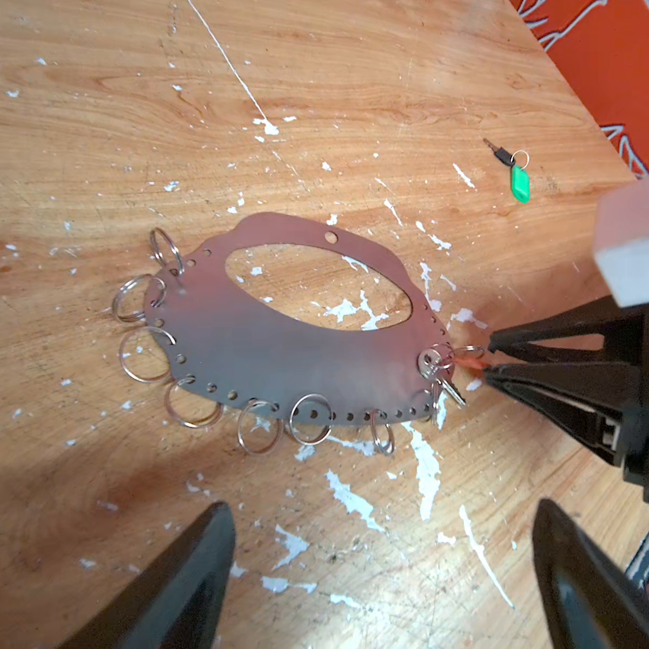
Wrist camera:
[request] If the end effector should aim straight at the green tag, what in-plane move is needed? Measure in inches. Round it.
[reply] right: 6 inches; up: 1 inch
[request] Tell me whether the jaws would still fall short of the green tag once pushed 25 inches along their axis.
[reply] no
